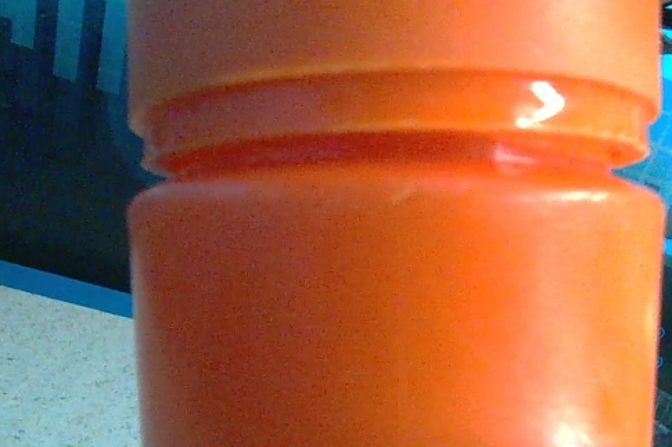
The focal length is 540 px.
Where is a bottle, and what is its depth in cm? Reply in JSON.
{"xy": [396, 361], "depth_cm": 4.6}
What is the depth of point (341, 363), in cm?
4.6
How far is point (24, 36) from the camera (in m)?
0.526
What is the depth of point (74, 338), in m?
0.517
